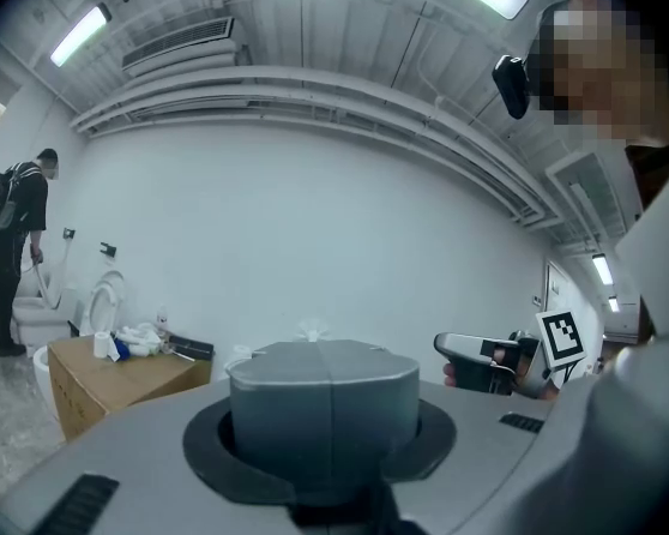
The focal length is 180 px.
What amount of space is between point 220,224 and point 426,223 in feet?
5.139

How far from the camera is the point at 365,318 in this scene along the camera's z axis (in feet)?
3.886

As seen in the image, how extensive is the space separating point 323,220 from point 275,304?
0.662m

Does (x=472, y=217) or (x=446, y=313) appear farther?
(x=472, y=217)

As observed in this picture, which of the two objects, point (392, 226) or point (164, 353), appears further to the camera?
point (392, 226)

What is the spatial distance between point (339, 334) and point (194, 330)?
3.304ft

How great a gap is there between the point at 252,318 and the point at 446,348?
3.712 ft

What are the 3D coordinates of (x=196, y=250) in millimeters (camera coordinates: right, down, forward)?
(-991, -140, 1093)

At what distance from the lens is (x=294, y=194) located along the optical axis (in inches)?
49.54

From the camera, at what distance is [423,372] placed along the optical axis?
46.57 inches

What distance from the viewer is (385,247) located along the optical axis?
4.224ft

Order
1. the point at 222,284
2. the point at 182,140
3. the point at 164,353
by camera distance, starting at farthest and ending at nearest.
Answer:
the point at 182,140
the point at 222,284
the point at 164,353

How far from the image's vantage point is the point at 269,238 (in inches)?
46.57

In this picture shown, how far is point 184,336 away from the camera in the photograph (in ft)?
3.181

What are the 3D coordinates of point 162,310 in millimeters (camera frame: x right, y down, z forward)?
(-1158, 275, 898)

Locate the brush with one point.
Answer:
[314,329]

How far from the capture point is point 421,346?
3.961 ft

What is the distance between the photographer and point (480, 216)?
4.889ft
